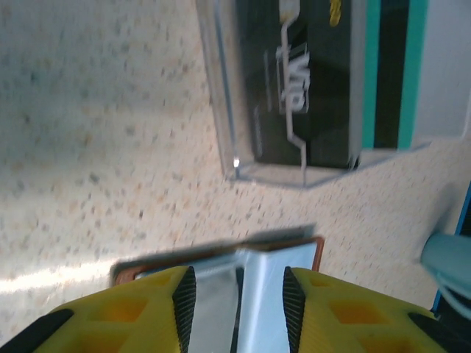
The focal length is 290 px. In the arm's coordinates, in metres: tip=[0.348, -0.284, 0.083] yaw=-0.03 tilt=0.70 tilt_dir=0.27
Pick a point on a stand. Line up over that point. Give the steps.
Stand: pixel (294, 88)
Spot straight below the gripper: (153, 212)
Gap right in the picture ≈ 0.061 m
Gap up in the picture ≈ 0.061 m
Picture right, in the arm's axes = (cos(yaw), sin(yaw)) = (cos(-0.03), sin(-0.03)) = (1.000, -0.030)
Picture up, in the arm's axes = (-sin(yaw), cos(yaw)) = (0.030, 1.000)
Move = gap right × picture right + gap up × picture up = 0.061 × (1.000, -0.030) + 0.061 × (0.030, 1.000) = (0.063, 0.059) m
Target = tip + move = (0.348, -0.284) + (0.063, 0.059) = (0.411, -0.225) m
Length of the move = √(0.063² + 0.059²) = 0.086 m
Lined up already (within 0.02 m)? 0.086 ≥ 0.02, so no
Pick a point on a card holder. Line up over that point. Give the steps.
Card holder: pixel (294, 254)
Spot straight below the gripper: (153, 212)
Gap right in the picture ≈ 0.094 m
Gap up in the picture ≈ -0.051 m
Picture right, in the arm's axes = (cos(yaw), sin(yaw)) = (cos(-0.03), sin(-0.03)) = (1.000, -0.030)
Picture up, in the arm's axes = (-sin(yaw), cos(yaw)) = (0.030, 1.000)
Move = gap right × picture right + gap up × picture up = 0.094 × (1.000, -0.030) + (-0.051) × (0.030, 1.000) = (0.092, -0.054) m
Target = tip + move = (0.348, -0.284) + (0.092, -0.054) = (0.440, -0.338) m
Length of the move = √(0.092² + (-0.054)²) = 0.107 m
Lined up already (within 0.02 m)? 0.107 ≥ 0.02, so no
